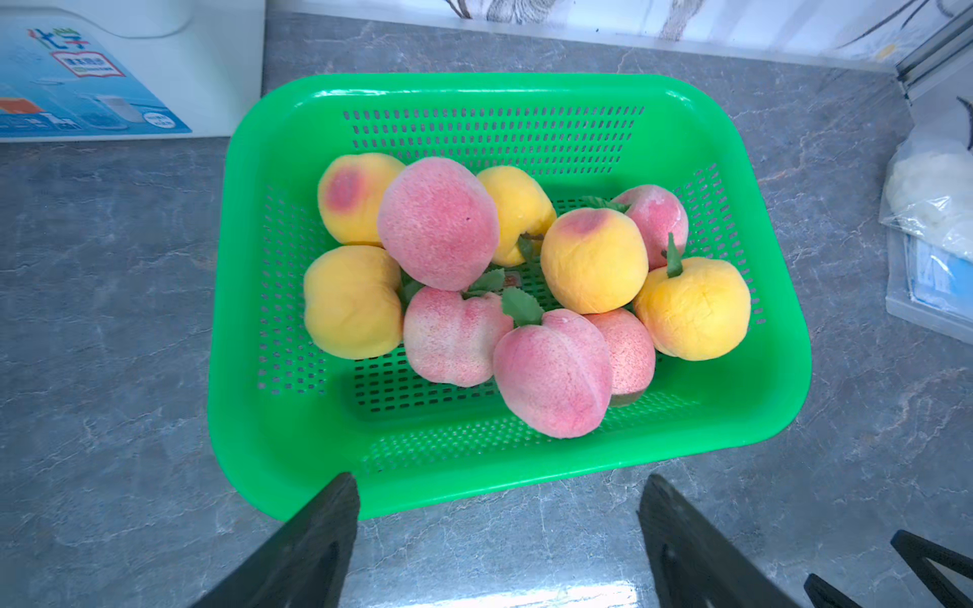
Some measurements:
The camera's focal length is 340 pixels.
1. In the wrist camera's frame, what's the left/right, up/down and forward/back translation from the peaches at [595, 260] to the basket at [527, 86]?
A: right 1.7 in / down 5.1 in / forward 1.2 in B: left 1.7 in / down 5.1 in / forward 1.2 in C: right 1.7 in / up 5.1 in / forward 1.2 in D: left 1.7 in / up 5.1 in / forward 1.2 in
D
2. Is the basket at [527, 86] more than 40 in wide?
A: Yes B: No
B
